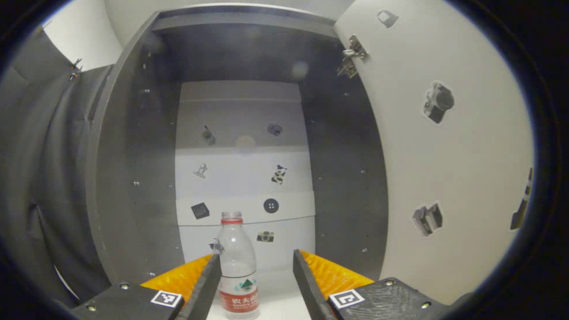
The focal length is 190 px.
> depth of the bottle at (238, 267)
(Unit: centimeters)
I'd estimate 20.8 cm.
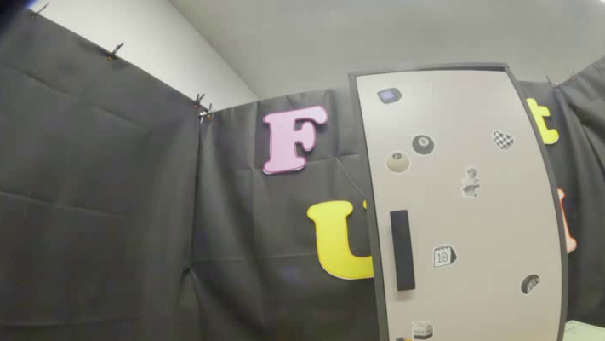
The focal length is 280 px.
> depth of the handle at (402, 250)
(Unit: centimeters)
I'd estimate 43.3 cm.
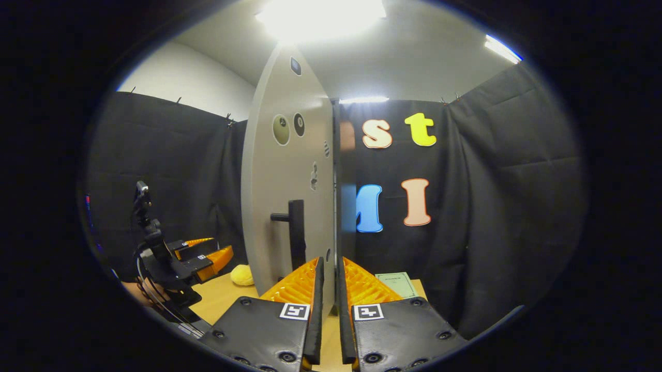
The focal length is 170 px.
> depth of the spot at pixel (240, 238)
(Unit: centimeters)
I'd estimate 80.1 cm.
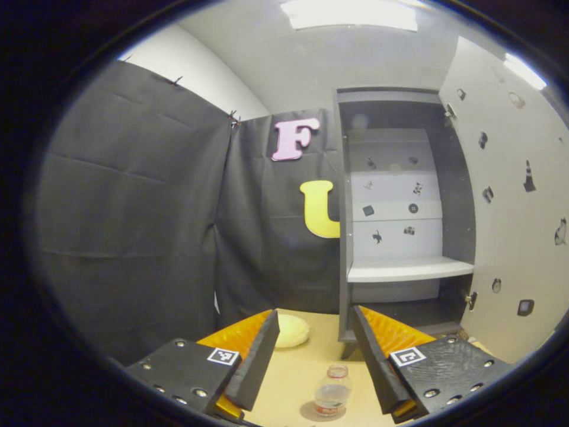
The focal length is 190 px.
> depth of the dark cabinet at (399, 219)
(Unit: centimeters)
I'd estimate 63.5 cm.
